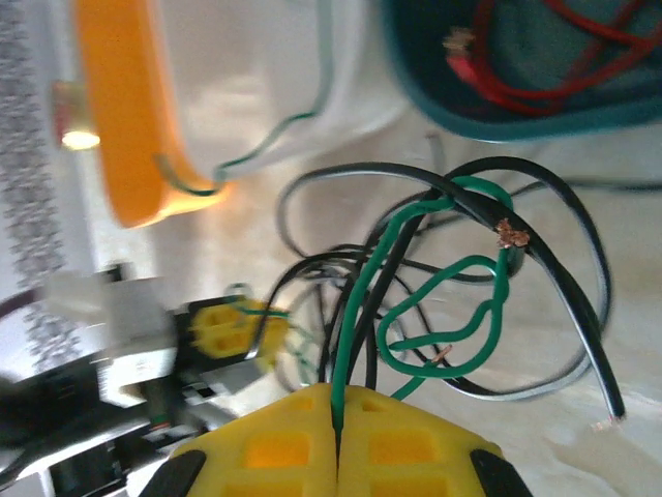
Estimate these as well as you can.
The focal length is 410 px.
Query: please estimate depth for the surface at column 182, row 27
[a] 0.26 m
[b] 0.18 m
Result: a
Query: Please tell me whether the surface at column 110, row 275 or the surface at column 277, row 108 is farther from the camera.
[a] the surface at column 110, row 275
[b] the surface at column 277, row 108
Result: b
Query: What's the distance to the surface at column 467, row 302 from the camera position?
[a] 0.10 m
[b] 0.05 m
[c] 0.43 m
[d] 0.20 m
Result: d
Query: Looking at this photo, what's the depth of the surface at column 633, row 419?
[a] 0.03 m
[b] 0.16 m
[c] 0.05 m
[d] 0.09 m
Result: b
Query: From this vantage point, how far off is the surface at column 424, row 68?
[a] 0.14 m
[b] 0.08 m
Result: a
